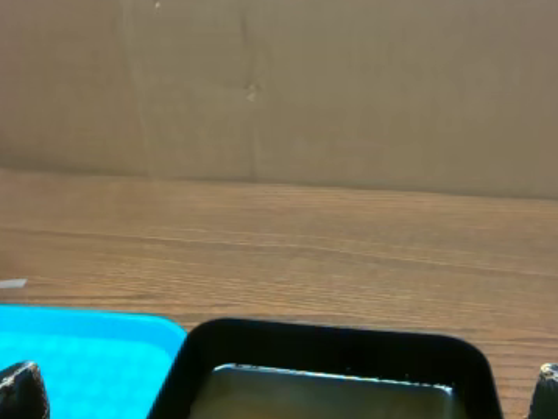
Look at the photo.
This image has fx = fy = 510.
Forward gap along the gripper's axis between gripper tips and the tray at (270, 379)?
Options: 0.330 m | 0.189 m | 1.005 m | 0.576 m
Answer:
0.189 m
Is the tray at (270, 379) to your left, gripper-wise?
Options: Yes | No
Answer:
Yes
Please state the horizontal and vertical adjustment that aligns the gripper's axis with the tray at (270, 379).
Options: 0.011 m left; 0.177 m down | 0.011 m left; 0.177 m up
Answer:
0.011 m left; 0.177 m down
